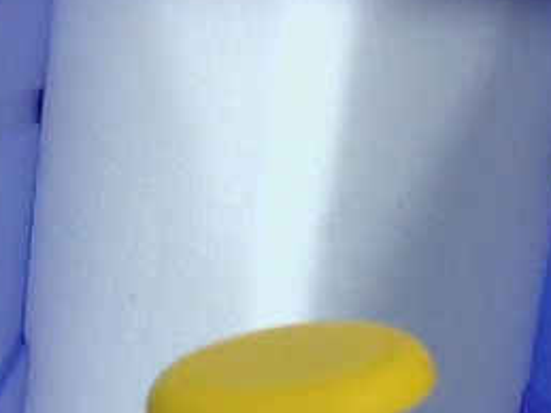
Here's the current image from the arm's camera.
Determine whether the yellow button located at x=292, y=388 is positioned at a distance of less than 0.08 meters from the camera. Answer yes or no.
No.

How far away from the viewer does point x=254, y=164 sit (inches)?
About 12.9 inches from the camera.

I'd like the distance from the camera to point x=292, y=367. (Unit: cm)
I'd estimate 14.7 centimeters.

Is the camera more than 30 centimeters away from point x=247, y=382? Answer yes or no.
No.

